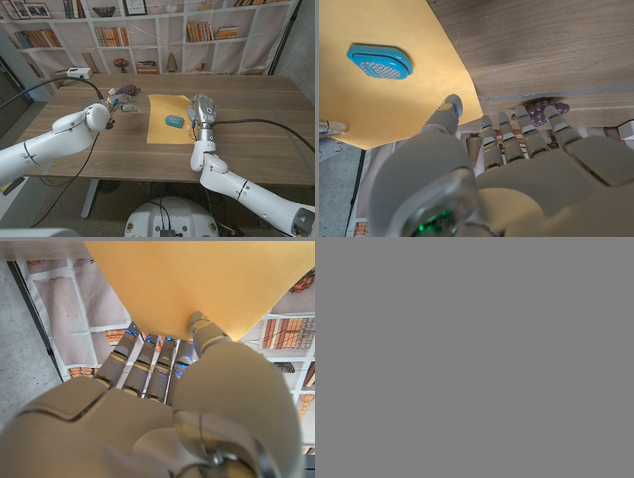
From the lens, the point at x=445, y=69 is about 27.9 cm away.
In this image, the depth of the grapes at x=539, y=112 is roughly 33.2 cm.
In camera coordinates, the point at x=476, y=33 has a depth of 20.8 cm.
